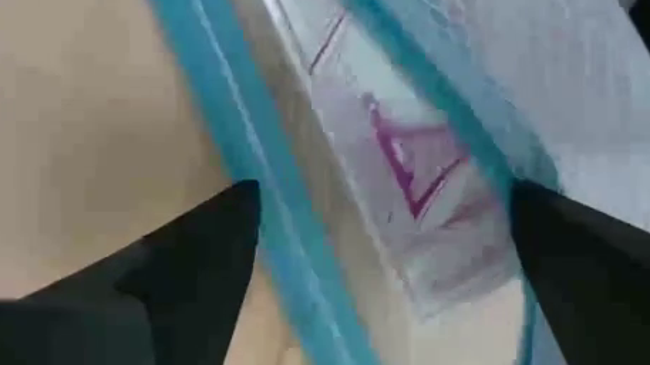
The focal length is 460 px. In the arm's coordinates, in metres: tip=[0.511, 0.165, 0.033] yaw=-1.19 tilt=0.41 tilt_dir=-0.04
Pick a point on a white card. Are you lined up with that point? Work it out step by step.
White card: at (391, 178)
Going straight down, the gripper lands at: (388, 198)
Offset right in the image ≈ 0.001 m
Offset up in the image ≈ 0.006 m
Image right, in the arm's axes = (cos(yaw), sin(yaw)) = (cos(-1.19), sin(-1.19)) = (0.372, -0.928)
Image up, in the arm's axes = (-sin(yaw), cos(yaw)) = (0.928, 0.372)
Move = offset right × image right + offset up × image up = 0.001 × (0.372, -0.928) + 0.006 × (0.928, 0.372) = (0.006, 0.001) m
Target = tip + move = (0.511, 0.165) + (0.006, 0.001) = (0.517, 0.166) m
Distance to move = √(0.006² + 0.001²) = 0.006 m
Lined up (within 0.02 m)? 0.006 < 0.02, so yes
